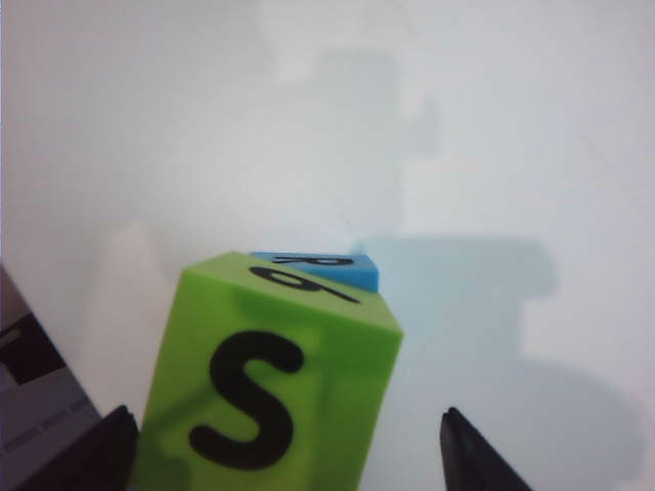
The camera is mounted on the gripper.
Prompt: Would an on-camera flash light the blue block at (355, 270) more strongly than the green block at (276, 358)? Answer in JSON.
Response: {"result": "no"}

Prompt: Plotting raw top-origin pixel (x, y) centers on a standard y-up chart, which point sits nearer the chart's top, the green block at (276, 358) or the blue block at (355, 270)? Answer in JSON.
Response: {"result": "the green block"}

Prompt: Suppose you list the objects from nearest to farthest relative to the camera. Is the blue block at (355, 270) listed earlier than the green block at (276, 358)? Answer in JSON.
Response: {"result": "no"}

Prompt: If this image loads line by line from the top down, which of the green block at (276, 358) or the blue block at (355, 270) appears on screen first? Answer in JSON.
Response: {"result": "the blue block"}

